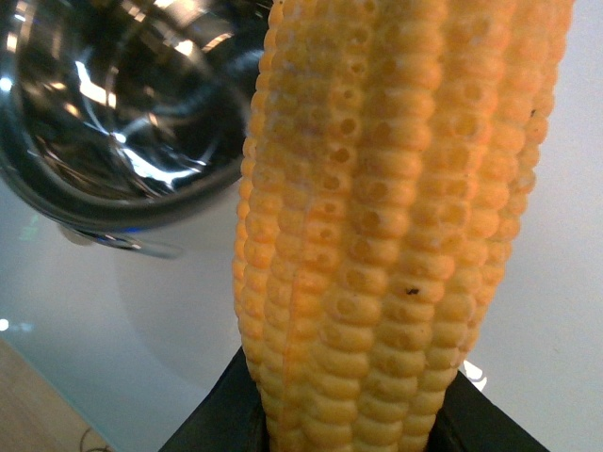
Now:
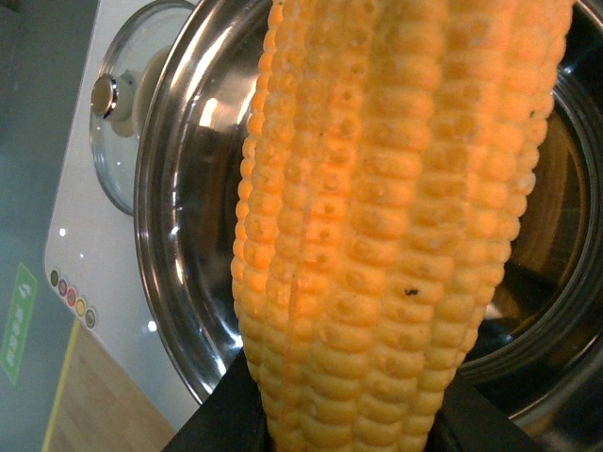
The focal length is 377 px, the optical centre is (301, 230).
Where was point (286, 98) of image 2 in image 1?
moved
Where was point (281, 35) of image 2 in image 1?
moved
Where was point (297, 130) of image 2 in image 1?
moved
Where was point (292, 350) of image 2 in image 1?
moved
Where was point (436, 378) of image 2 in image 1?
on the gripper
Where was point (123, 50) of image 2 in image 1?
out of view
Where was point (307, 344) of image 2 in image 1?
moved
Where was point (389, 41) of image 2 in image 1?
moved
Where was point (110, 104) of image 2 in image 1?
out of view
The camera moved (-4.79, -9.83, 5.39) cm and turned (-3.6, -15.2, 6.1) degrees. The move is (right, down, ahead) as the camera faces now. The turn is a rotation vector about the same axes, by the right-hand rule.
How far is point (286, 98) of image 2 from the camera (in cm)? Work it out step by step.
Match in image 1: it moved, so can't triangulate
Depth by eye: about 6.4 cm
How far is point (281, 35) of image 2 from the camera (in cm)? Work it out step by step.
Match in image 1: it moved, so can't triangulate
Depth by eye: about 6.6 cm
